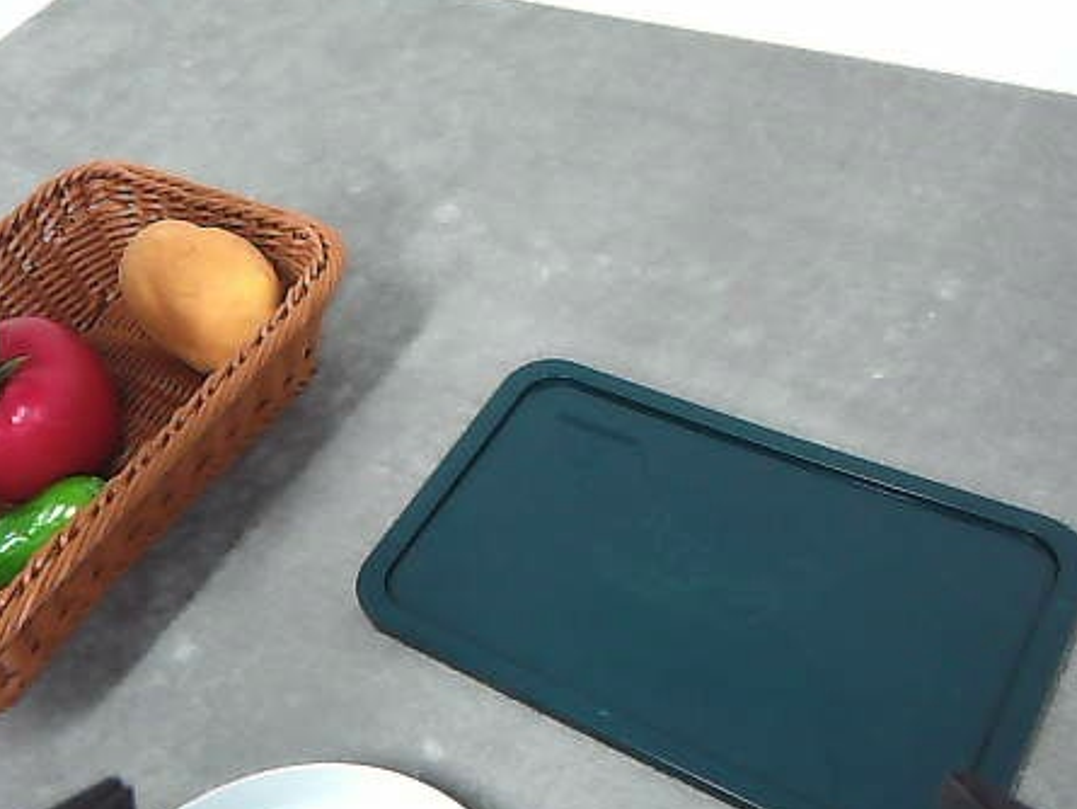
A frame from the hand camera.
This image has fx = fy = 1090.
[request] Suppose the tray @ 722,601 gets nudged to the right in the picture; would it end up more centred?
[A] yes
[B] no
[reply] [B]
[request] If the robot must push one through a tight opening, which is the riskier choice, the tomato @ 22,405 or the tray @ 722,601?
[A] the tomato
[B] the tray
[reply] [B]
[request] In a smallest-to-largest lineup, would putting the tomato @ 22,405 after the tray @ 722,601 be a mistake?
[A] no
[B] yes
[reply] [B]
